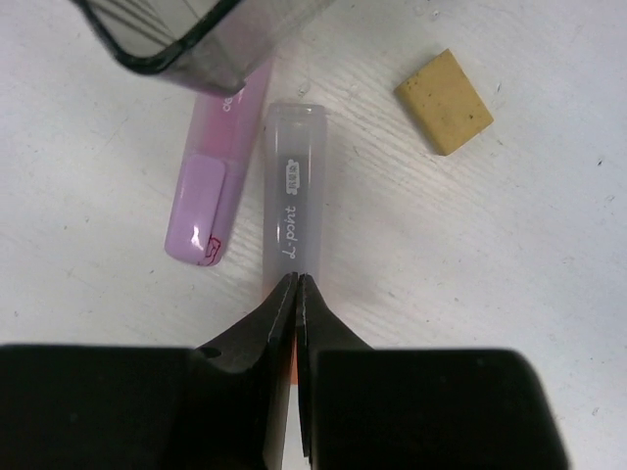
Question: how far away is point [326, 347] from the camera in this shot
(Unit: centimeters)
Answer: 7.9

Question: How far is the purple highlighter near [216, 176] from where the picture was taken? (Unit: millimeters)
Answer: 143

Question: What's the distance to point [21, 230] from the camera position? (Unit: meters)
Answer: 0.164

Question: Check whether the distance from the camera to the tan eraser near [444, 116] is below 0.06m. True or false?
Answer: False.

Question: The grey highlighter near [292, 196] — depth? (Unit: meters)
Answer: 0.152

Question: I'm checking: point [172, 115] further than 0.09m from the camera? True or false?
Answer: True.

